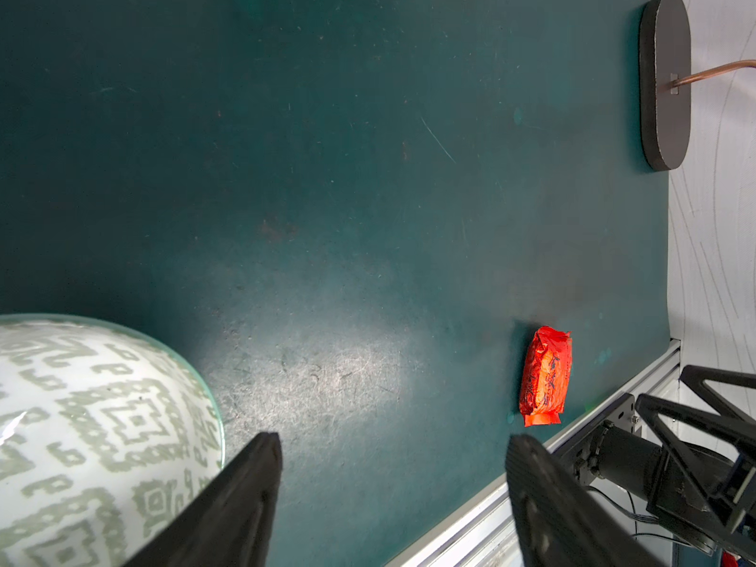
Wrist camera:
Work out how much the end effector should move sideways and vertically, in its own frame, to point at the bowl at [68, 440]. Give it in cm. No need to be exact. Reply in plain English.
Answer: Move the gripper 15 cm left and 4 cm down.
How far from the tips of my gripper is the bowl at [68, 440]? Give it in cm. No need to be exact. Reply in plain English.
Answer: Roughly 15 cm.
